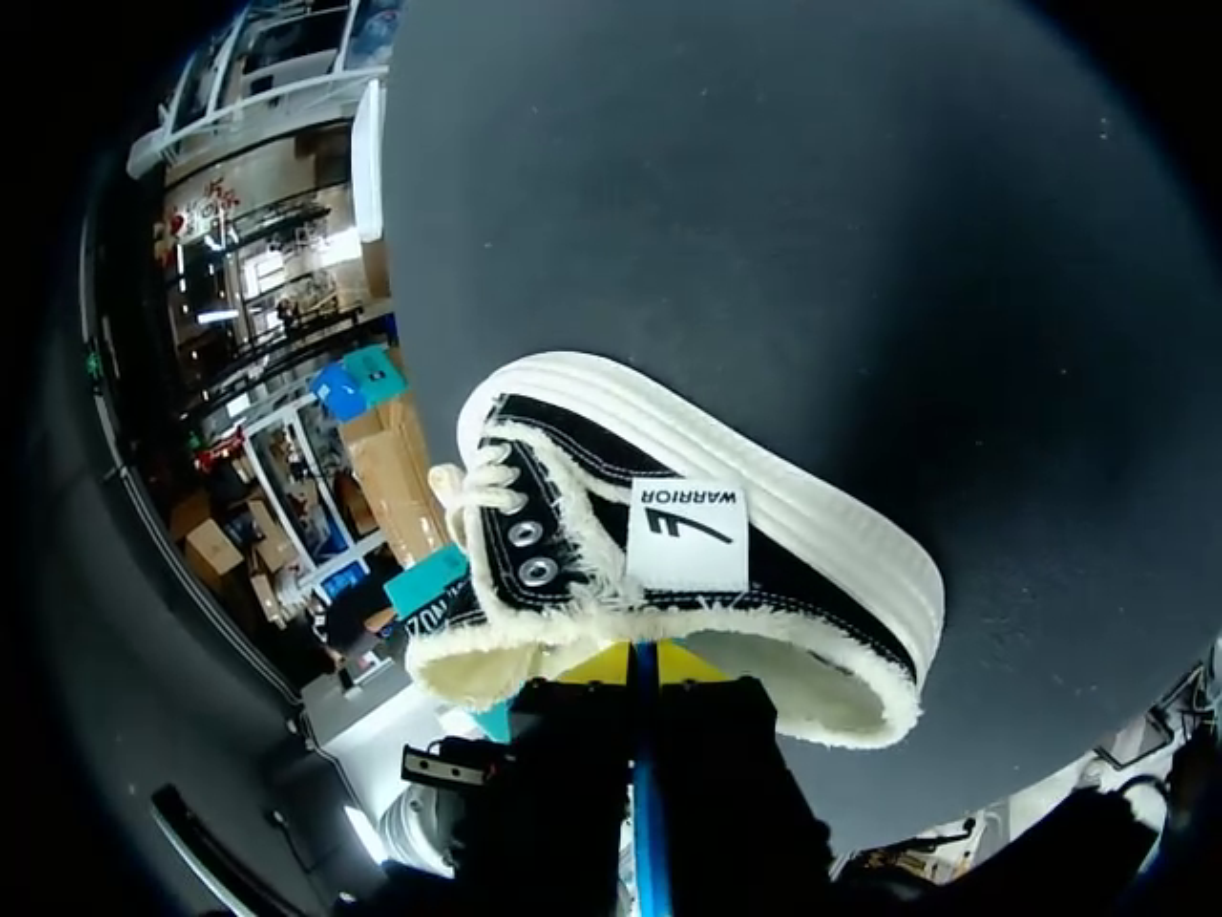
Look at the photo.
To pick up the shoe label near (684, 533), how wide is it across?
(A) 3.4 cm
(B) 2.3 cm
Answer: (A) 3.4 cm
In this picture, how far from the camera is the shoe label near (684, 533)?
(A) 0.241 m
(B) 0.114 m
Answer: (B) 0.114 m
